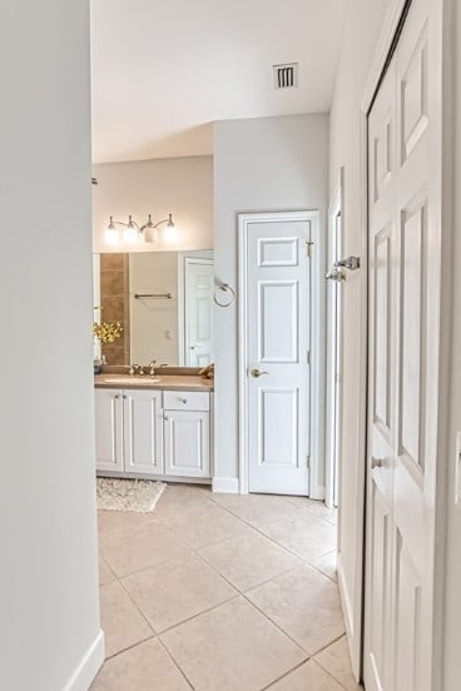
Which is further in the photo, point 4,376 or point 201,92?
point 201,92

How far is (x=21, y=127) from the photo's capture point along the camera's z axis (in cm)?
136

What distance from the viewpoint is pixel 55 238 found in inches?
60.8

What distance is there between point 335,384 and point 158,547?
5.26ft

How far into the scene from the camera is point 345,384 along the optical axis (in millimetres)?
2339

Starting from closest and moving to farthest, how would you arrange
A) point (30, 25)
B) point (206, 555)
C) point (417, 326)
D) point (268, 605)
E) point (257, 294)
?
1. point (417, 326)
2. point (30, 25)
3. point (268, 605)
4. point (206, 555)
5. point (257, 294)

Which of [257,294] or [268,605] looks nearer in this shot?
[268,605]

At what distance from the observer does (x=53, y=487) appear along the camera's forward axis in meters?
1.52

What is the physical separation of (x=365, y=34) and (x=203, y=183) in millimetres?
2626

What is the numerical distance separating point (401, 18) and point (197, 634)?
2.22 metres

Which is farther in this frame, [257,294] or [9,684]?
[257,294]

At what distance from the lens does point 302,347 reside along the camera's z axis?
365 centimetres

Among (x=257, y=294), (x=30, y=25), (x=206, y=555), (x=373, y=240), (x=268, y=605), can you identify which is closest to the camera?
(x=30, y=25)

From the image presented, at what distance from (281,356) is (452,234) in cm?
284

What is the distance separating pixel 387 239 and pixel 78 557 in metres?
1.45

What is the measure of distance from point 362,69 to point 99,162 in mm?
3100

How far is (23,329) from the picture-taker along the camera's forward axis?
135 centimetres

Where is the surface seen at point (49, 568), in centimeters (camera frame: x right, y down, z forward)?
(-56, 69, 148)

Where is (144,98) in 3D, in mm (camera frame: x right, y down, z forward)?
(-551, -1568, 3252)

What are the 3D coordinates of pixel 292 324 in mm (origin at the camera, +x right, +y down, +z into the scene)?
(448, -143, 3658)

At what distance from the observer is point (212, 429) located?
3810mm

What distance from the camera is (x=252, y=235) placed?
12.1 ft

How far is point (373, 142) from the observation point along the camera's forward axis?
5.70 ft
